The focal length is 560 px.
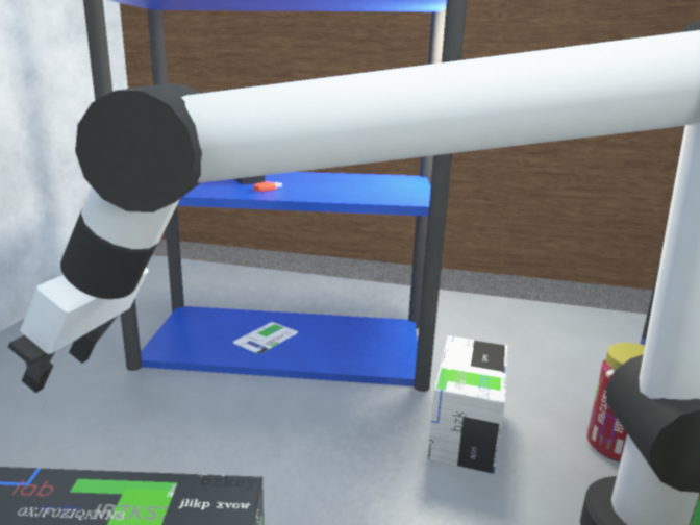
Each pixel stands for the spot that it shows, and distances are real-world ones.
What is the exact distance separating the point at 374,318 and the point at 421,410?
0.772 feet

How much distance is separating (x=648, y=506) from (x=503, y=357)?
0.670ft

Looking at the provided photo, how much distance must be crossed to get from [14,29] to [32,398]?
1.751 feet

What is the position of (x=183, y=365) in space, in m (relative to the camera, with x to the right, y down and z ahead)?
(-0.224, 0.138, 0.744)

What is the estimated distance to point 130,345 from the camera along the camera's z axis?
72.7cm

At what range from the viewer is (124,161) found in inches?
13.33

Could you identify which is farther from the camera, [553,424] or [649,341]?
[553,424]

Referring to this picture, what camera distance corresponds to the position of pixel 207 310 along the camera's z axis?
35.35 inches

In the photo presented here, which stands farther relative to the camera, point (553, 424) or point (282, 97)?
point (553, 424)

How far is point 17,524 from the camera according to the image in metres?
0.22

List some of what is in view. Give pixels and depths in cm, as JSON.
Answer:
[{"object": "box", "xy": [469, 404], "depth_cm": 56.8}, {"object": "card", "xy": [265, 338], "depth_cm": 81.8}]

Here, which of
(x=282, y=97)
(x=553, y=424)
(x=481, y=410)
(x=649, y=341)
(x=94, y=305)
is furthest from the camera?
(x=553, y=424)

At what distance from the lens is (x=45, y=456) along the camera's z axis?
574mm

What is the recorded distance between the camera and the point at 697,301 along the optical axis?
0.41 metres

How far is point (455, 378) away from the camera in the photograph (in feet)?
1.94

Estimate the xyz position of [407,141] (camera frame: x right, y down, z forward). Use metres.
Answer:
(0.036, -0.077, 0.357)

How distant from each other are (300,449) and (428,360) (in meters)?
0.20

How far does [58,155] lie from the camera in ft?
2.98
